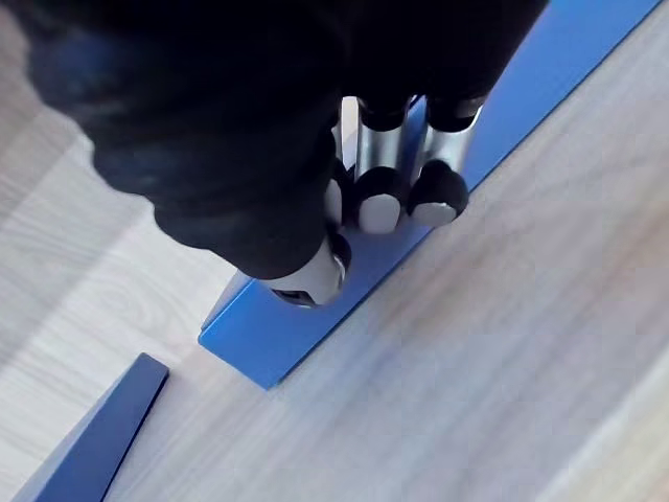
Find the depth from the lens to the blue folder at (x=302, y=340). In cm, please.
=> About 14.9 centimetres from the camera.
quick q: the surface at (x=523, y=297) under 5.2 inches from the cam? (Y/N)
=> Y
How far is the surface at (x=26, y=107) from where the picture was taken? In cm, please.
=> Looks like 29.5 centimetres.
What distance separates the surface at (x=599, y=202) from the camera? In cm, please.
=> It's roughly 8.1 centimetres from the lens.
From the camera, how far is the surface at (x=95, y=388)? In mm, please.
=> I'd estimate 373 millimetres.
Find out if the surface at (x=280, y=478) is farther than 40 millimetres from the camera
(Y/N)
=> Y
